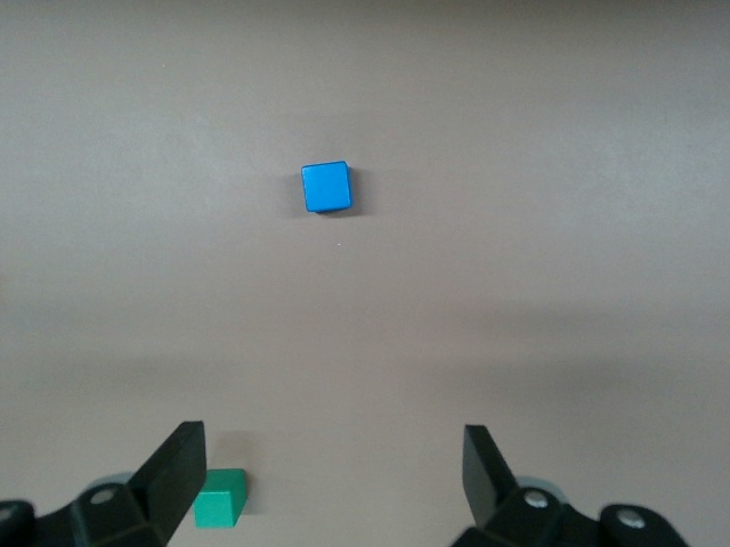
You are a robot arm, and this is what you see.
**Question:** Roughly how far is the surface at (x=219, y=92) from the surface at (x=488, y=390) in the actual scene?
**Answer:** About 49.0 cm.

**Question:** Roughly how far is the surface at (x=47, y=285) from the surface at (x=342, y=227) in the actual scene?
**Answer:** About 38.2 cm.

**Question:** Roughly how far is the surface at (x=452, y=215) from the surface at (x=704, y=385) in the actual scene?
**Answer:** About 38.8 cm.

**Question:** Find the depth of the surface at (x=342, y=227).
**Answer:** About 53.4 cm.

